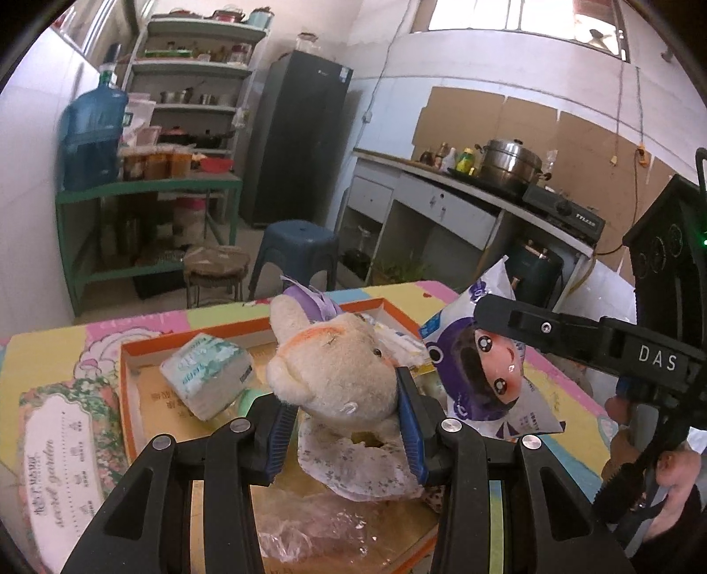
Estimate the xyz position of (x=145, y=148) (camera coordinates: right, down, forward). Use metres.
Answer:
(-0.778, -0.589, 0.698)

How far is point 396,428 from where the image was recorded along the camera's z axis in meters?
0.097

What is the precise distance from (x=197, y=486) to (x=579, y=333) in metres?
0.221

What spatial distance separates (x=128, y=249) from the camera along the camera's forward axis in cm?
123.3

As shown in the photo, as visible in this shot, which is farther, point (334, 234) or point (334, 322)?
point (334, 234)

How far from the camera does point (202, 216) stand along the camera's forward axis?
4.721 feet

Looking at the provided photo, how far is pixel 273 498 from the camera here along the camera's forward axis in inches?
4.69

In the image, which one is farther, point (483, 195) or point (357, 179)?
point (357, 179)

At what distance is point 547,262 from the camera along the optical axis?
2.572 feet

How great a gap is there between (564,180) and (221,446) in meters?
1.518

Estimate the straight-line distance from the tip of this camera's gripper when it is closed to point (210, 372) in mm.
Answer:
82

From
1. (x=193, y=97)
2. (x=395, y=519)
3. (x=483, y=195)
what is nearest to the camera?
(x=395, y=519)

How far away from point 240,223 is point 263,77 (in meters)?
1.348

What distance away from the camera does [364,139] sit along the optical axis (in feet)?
6.312

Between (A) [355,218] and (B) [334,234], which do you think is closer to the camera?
(B) [334,234]

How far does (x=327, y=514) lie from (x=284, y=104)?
2.172 meters

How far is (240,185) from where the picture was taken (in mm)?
970

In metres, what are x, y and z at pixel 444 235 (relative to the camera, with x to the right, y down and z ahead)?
(0.501, -0.352, 1.335)

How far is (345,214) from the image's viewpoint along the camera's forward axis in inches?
56.53

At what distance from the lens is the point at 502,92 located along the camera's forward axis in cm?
102.3

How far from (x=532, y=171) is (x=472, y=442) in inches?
44.70

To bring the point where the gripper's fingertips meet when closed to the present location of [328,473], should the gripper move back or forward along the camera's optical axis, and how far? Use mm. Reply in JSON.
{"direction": "back", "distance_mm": 21}

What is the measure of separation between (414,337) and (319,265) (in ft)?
2.654

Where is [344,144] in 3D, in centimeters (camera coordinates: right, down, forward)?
(-3.4, -137.8, 209.2)

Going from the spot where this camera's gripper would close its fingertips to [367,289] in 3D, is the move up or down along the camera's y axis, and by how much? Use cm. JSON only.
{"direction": "up", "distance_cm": 5.5}

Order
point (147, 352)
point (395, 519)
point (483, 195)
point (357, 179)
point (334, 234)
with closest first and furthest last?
point (395, 519), point (147, 352), point (483, 195), point (334, 234), point (357, 179)

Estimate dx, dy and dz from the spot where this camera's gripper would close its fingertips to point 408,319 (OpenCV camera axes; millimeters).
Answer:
(70, -15, 186)
